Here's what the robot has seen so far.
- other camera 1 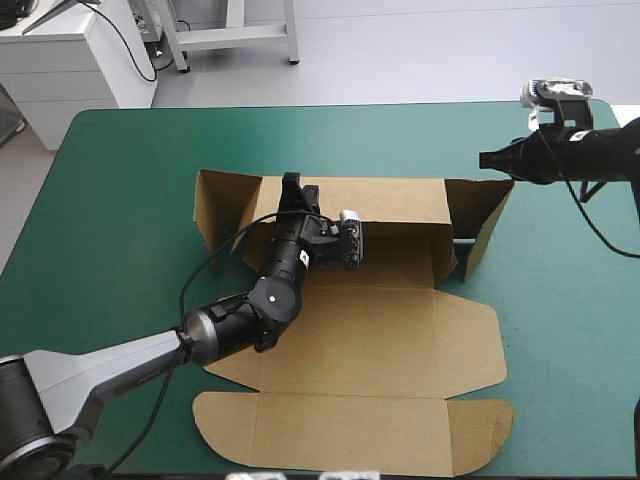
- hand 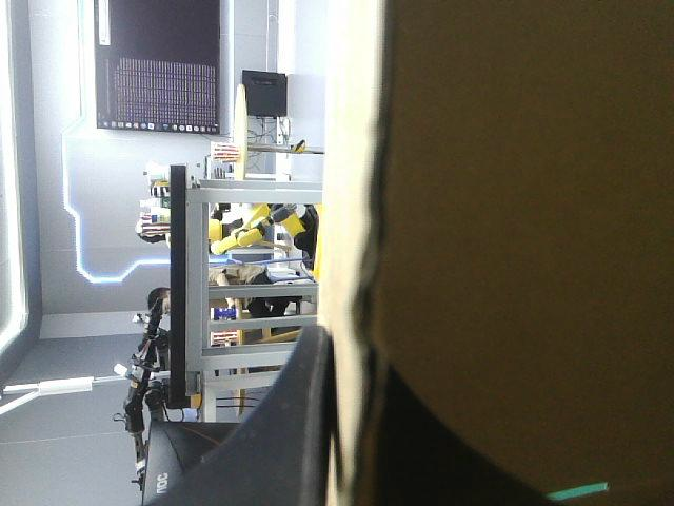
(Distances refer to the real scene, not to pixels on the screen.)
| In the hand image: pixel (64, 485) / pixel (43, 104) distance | 3.67 m. |
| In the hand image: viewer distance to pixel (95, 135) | 5.56 m. |
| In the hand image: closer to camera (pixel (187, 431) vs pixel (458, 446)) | Pixel (458, 446). |
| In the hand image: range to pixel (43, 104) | 5.44 m. |
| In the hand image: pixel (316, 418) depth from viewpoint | 0.08 m. |
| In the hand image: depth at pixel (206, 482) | 0.06 m. |
